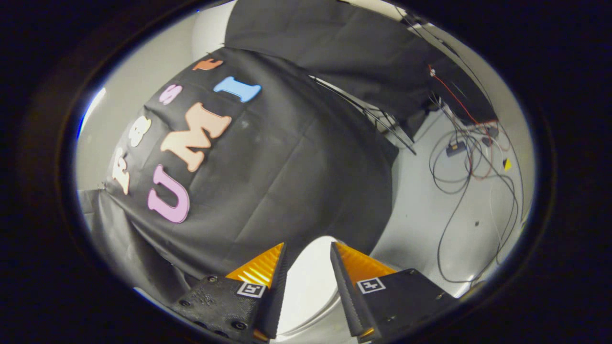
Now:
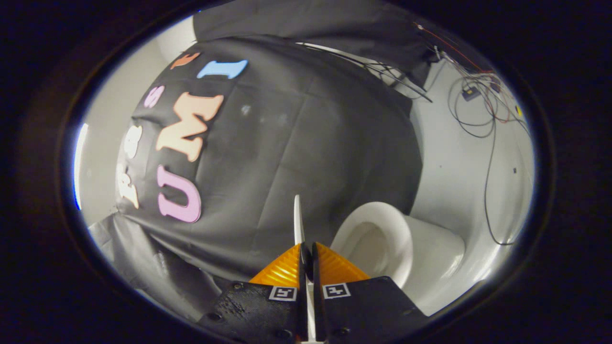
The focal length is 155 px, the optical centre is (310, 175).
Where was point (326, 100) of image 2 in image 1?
[319, 144]
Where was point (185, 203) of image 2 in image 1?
[174, 205]
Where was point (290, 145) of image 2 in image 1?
[278, 179]
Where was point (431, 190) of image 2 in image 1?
[393, 236]
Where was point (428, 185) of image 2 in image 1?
[391, 231]
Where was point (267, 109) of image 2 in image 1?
[266, 142]
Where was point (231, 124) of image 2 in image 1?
[233, 147]
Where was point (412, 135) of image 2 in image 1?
[388, 184]
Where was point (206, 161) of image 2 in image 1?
[203, 175]
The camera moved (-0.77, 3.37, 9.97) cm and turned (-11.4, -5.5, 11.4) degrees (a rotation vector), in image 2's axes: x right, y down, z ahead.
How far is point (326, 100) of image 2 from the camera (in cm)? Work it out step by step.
Match in image 1: (319, 144)
Lens distortion: too large to triangulate
Estimated depth ≈ 52.7 cm
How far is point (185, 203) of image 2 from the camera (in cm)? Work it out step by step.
Match in image 1: (174, 205)
Lens distortion: too large to triangulate
Estimated depth ≈ 53.8 cm
